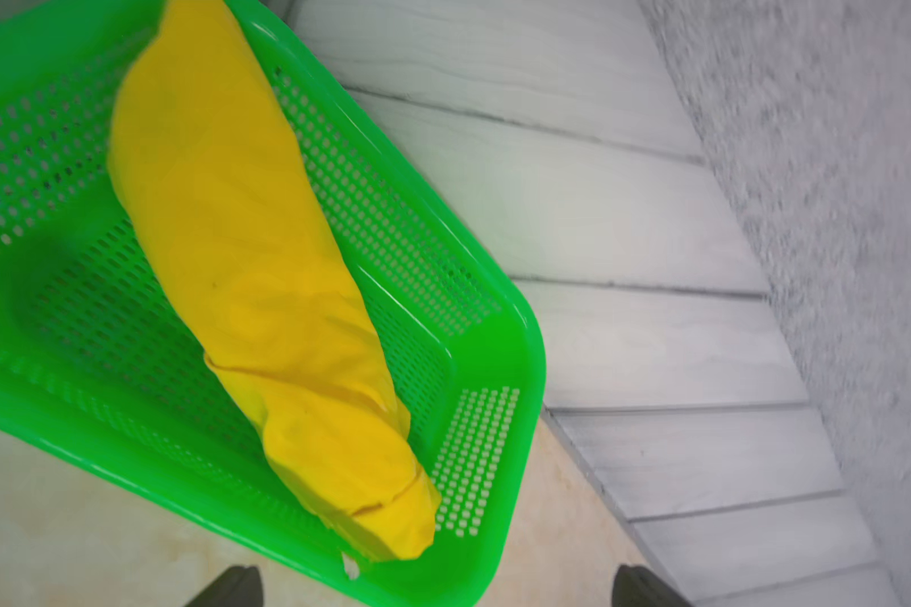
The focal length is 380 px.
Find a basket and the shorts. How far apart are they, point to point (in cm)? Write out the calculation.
Basket: at (511, 472), depth ≈ 30.9 cm
Shorts: at (251, 283), depth ≈ 23.4 cm
Difference across the image ≈ 22.1 cm
Depth difference = 30.9 − 23.4 = 7.5 cm
Total distance = √(difference across the image² + depth difference²) = √(22.1² + 7.5²) = 23.3 cm
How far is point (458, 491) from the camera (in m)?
0.32
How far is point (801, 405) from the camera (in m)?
0.36
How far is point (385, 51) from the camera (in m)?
0.28
